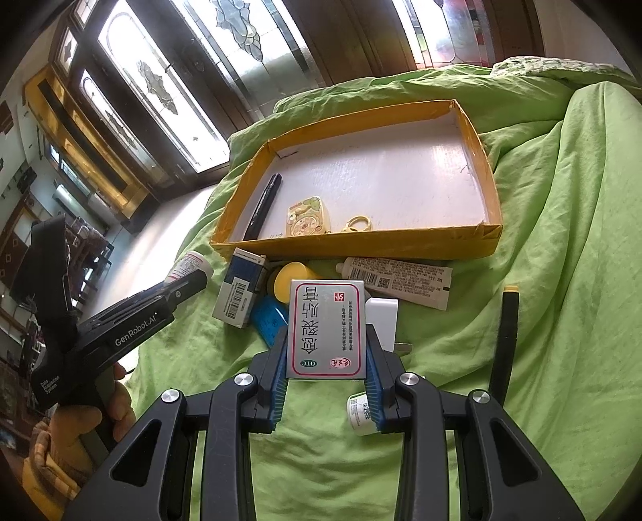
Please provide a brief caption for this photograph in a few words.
Gripper among assorted household items
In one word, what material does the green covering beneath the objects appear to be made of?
Fabric
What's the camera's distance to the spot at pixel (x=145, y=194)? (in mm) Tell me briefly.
The spot at pixel (x=145, y=194) sits about 2144 millimetres away.
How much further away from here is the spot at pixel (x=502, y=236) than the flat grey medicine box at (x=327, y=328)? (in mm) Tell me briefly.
The spot at pixel (x=502, y=236) sits 88 millimetres further back.
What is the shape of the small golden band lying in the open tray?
The small golden band is ring-shaped.
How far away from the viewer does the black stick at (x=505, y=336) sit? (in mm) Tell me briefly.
127 millimetres from the camera.
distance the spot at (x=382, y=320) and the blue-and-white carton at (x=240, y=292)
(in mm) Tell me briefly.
Somewhere around 141 millimetres.
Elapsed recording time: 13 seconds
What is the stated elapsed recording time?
The stated elapsed recording time is 13 seconds.
